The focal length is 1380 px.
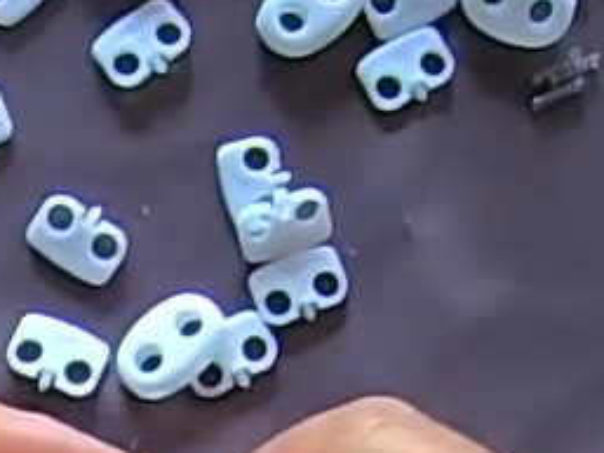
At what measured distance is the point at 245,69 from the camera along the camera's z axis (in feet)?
0.90

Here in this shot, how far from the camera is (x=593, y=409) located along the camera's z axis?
10.95 inches

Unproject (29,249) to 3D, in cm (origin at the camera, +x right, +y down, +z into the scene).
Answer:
(-5.3, 0.5, 26.7)

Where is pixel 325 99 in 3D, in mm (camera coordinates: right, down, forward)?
(5, -25, 277)

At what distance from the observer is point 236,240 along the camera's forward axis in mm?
271

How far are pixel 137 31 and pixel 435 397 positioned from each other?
0.09 metres

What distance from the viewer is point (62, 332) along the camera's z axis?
10.44 inches

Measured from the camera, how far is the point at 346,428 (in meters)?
0.20

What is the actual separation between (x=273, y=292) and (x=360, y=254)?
0.062ft

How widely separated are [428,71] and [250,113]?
0.04 meters

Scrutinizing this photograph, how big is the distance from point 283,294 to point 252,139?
3.1 cm

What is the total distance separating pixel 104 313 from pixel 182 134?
3.8cm

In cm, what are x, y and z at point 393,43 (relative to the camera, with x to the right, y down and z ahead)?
(1.8, -3.6, 27.8)

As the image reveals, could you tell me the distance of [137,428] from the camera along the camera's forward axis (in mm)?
264

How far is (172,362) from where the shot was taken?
26.2 centimetres

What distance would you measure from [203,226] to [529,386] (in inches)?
2.87

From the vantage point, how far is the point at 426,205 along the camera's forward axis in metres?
0.28

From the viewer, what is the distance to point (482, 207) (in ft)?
0.91
